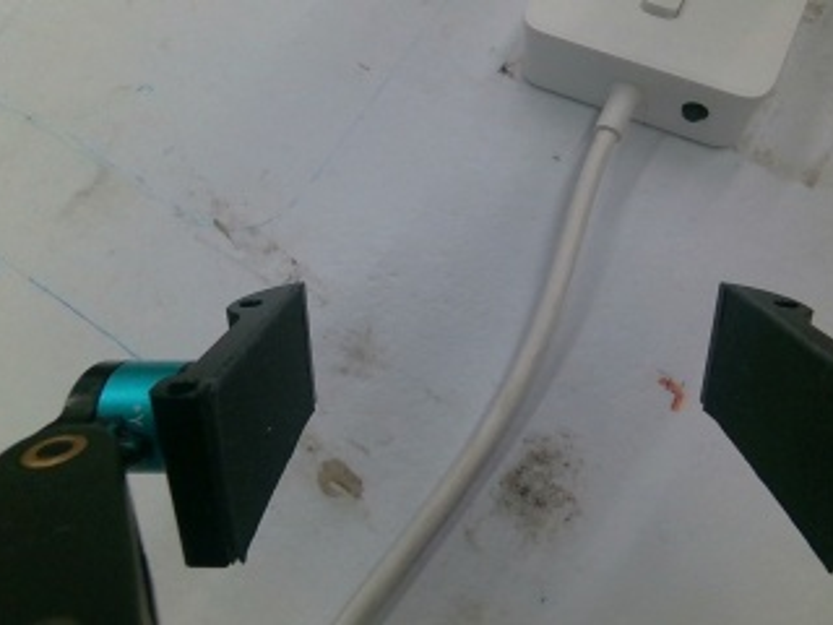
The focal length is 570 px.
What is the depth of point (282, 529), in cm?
17.3
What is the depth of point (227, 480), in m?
0.07
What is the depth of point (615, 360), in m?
0.18
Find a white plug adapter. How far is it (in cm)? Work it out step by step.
Pixel: (698, 50)
Edges: (524, 72), (777, 72)
Size in pixels = 777 - 524 = 253 px
Physical size: about 8.3 cm
Distance from the camera = focal length * physical size / size in pixels = 570 * 8.3 / 253 = 18.7 cm
